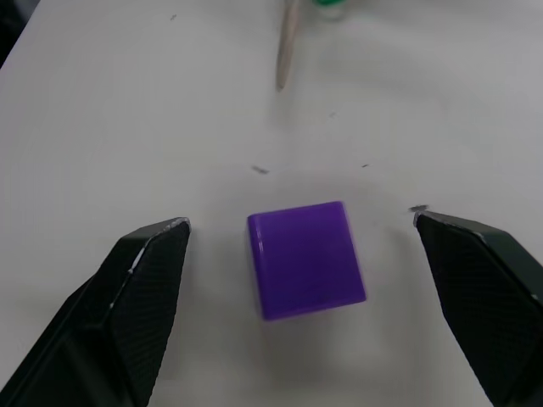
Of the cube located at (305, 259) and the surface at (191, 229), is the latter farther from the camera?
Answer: yep
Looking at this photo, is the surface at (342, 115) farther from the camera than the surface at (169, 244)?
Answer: yep
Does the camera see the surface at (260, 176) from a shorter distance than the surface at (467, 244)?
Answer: nope
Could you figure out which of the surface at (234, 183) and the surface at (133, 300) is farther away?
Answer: the surface at (234, 183)
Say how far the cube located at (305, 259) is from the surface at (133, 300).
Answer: 4.5cm
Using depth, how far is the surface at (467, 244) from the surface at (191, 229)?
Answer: 8.2cm
